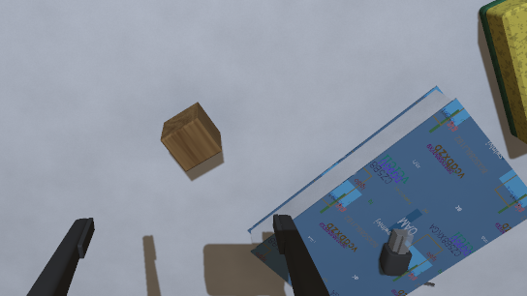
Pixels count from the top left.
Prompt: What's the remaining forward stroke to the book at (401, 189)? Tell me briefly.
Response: About 8.2 cm, forward only.

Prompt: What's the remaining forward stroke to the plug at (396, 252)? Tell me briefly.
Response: About 7.2 cm, forward only.

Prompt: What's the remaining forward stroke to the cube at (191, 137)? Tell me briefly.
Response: About 7.7 cm, forward only.

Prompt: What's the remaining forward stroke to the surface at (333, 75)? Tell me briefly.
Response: About 10.5 cm, forward only.

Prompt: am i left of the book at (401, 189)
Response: Yes

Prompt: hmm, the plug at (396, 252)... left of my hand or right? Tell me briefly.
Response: The answer is right.

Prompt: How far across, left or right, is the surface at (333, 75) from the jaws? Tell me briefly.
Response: 9.7 cm to the right, more or less.

